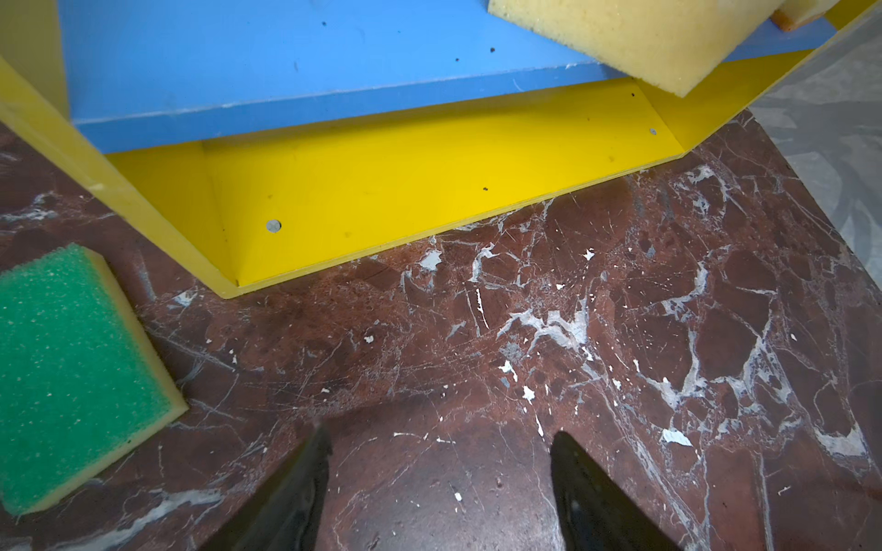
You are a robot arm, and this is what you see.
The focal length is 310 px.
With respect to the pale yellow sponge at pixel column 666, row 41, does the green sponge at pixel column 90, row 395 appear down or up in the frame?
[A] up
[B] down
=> [B] down
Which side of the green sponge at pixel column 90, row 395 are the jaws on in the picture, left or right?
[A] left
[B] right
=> [B] right
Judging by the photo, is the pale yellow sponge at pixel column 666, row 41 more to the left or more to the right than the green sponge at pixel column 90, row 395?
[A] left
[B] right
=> [B] right
